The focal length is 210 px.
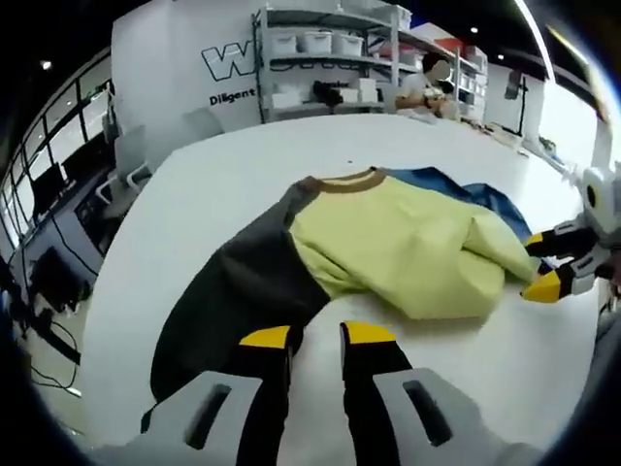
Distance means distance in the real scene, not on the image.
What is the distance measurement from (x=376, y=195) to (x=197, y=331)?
0.27m

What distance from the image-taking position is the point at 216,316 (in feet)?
0.47

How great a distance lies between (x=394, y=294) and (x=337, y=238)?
9.3cm

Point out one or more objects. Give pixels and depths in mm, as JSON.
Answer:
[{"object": "bench", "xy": [224, 194], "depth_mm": 315}]

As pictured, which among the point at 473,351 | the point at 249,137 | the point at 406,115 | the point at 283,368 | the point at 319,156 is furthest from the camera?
the point at 406,115

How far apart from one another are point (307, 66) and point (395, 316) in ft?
9.06

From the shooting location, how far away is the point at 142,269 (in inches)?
7.60

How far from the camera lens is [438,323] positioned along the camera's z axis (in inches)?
5.36

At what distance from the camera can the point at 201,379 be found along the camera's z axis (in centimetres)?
4.9

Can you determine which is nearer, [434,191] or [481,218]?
[481,218]

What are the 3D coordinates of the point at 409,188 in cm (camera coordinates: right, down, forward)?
(14.7, -6.8, 29.1)

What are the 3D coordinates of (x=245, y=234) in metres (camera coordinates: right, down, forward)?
(-0.073, 0.002, 0.210)

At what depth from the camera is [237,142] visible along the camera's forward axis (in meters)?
0.59

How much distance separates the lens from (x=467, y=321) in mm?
130

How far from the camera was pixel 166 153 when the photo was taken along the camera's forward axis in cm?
169.3

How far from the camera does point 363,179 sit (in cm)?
31.2

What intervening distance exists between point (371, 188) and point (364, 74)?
9.741ft

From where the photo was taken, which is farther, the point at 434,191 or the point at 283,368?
the point at 434,191
